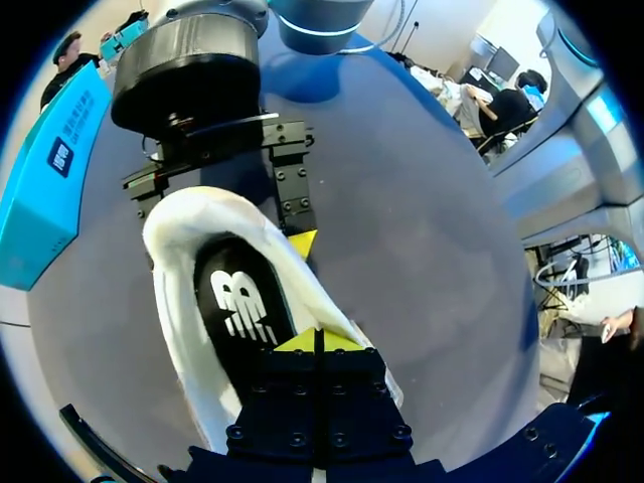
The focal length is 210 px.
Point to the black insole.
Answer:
[238, 303]

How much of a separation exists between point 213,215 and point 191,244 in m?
0.043

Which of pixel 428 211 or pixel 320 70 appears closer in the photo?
pixel 428 211

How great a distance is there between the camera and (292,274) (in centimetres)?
9.8

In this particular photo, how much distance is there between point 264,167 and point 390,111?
0.686 ft

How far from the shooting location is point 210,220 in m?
0.073

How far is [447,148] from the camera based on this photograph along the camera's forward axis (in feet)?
0.849

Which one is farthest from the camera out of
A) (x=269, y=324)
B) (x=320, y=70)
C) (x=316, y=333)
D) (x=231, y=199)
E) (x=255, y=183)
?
(x=320, y=70)

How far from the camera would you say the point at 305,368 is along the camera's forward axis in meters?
0.075

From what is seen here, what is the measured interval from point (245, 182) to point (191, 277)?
0.115 m

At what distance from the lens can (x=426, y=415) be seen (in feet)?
0.534

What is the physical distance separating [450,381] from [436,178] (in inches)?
9.96

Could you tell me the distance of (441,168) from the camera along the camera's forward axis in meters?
0.243

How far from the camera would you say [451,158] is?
0.254 meters

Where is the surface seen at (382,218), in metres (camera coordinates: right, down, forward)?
(0.063, -0.028, 0.208)

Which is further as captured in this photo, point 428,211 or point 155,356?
point 428,211

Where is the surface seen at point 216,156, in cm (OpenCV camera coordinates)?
(-6.2, -5.4, 10.8)

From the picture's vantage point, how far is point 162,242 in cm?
7.0
